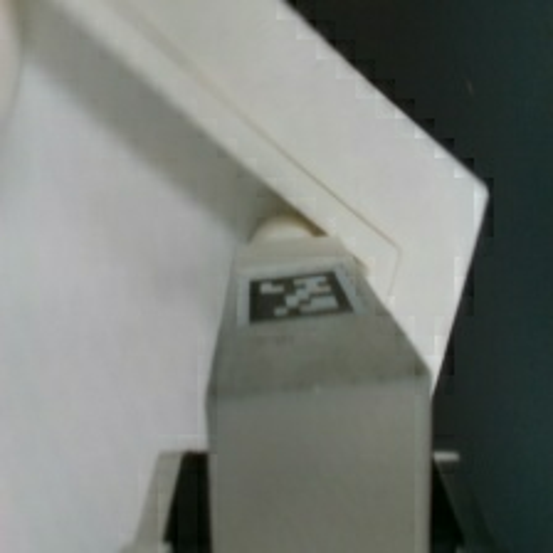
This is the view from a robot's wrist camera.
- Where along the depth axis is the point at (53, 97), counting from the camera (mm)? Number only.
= 132
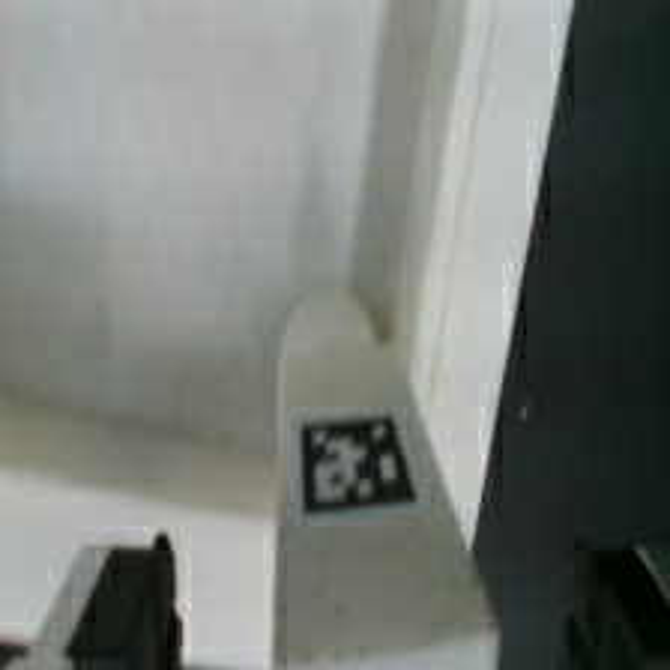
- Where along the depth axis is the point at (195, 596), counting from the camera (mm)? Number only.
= 135
